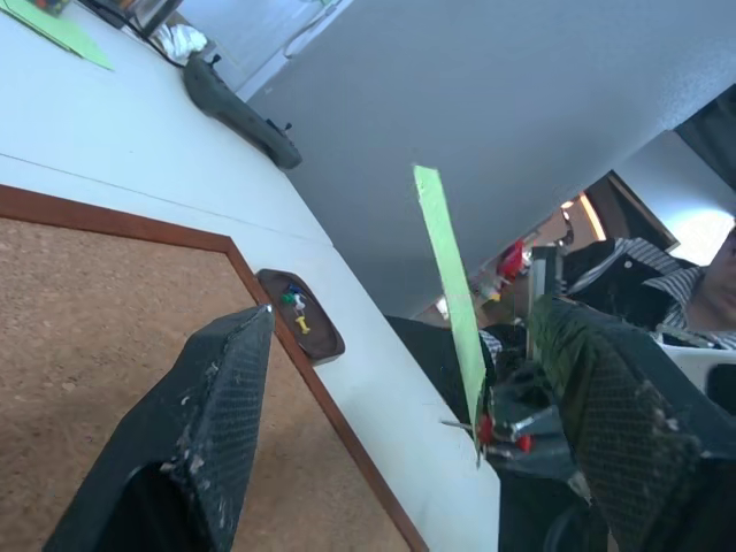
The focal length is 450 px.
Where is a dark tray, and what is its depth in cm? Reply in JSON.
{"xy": [328, 346], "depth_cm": 39.2}
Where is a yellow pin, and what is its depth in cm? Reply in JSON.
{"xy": [303, 326], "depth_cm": 37.0}
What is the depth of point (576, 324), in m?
0.09
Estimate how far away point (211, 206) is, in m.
0.40
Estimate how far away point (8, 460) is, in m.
0.13
